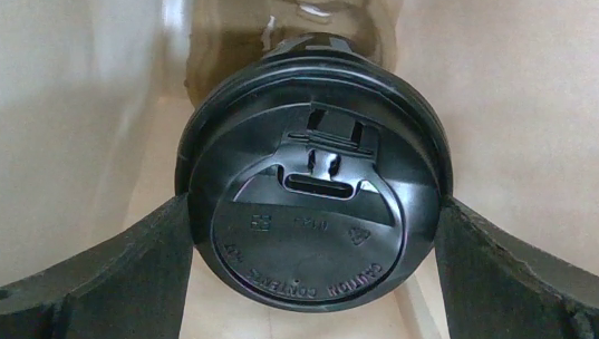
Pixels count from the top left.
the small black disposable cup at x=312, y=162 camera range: 14cm
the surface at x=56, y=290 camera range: 8cm
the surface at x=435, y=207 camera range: 14cm
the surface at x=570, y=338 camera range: 7cm
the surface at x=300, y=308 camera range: 16cm
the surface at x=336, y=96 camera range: 13cm
